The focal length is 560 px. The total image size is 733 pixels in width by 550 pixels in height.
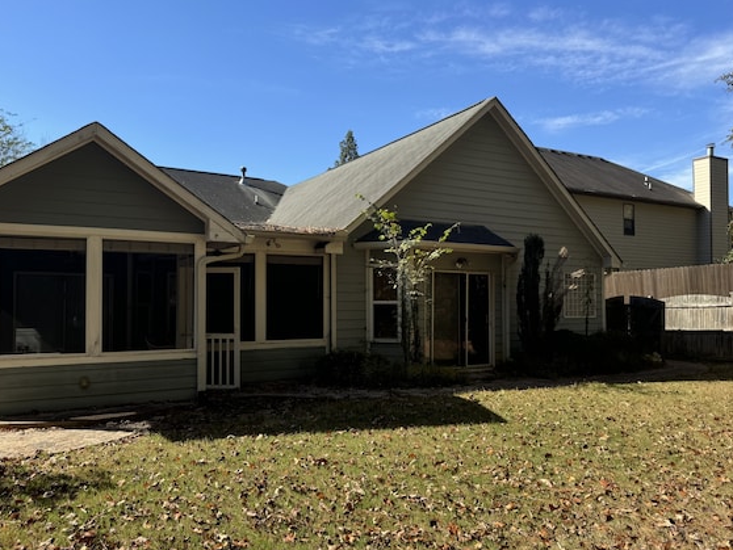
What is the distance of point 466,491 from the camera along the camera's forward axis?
4890mm

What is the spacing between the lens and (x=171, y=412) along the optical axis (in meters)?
8.08

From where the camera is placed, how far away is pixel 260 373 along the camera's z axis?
1082cm

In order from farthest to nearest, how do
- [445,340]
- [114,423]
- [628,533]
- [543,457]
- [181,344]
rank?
[445,340], [181,344], [114,423], [543,457], [628,533]

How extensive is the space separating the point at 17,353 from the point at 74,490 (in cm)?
407

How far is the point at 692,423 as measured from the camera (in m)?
7.46

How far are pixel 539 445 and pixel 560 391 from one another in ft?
12.5

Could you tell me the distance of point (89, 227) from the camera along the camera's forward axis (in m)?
8.31

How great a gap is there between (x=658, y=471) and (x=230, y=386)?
7.05 meters

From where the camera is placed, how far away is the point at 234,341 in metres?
10.1

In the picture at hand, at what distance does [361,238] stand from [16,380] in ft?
21.9

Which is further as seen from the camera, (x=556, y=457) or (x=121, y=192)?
(x=121, y=192)

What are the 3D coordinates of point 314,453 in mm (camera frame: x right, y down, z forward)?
(-562, 1936, 5972)

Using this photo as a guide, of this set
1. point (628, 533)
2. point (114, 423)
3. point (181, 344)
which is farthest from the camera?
point (181, 344)

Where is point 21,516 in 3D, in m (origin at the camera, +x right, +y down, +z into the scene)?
(-2.68, 1.88, 4.29)

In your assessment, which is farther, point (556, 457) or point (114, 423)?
point (114, 423)

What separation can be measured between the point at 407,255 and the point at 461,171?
11.5 ft

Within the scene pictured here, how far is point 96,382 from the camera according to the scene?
27.3 feet

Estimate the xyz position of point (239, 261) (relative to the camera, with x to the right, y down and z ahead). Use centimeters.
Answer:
(-247, -25, 1087)

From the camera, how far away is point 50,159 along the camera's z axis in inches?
316

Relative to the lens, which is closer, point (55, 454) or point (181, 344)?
point (55, 454)

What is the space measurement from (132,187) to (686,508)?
8159 mm

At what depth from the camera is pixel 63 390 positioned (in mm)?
8083
